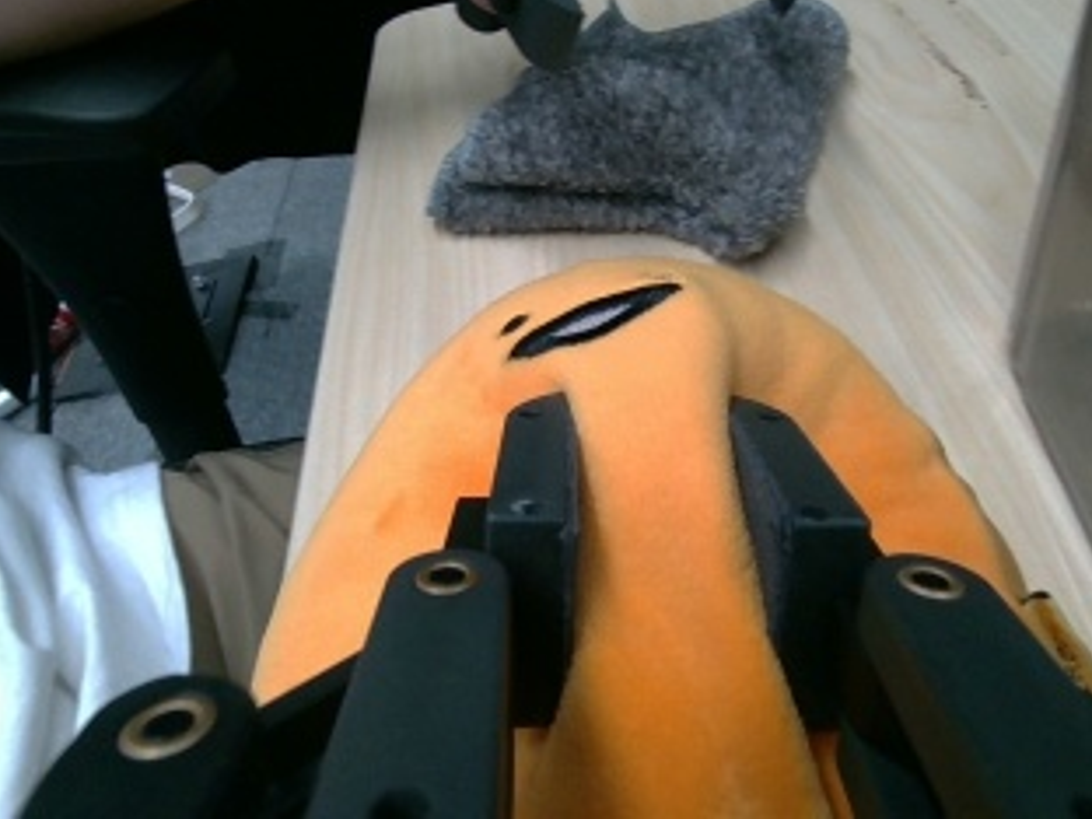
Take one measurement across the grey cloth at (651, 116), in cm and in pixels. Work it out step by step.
Real span ≈ 11.9 cm
Edges: (502, 101), (819, 134)
Apparent span = √((819 − 502)² + (134 − 101)²) = 319 px
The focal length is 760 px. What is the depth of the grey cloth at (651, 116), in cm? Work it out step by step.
Distance = focal length × real span / apparent span = 760 × 11.9 / 319 = 28.4 cm
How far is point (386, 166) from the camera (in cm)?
33.9
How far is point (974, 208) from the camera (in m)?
0.26
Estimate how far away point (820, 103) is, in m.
0.29
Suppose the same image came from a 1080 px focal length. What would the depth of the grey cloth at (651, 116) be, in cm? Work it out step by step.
Distance = focal length × real span / apparent span = 1080 × 11.9 / 319 = 40.3 cm
